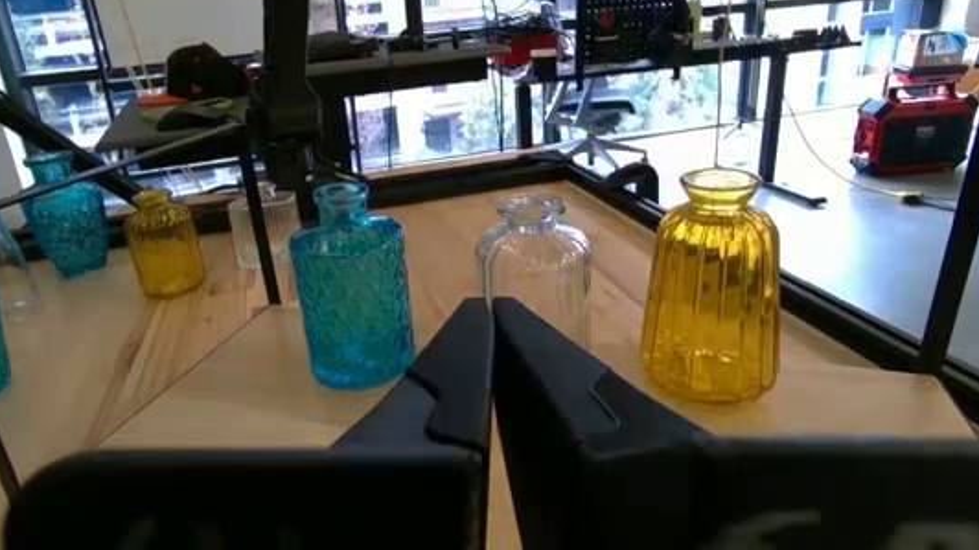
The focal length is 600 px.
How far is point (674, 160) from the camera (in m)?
3.490
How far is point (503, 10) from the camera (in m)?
3.380
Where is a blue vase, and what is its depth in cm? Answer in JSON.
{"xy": [346, 252], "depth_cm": 31.8}
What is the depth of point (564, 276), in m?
0.300
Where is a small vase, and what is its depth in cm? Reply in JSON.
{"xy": [159, 227], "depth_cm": 56.2}
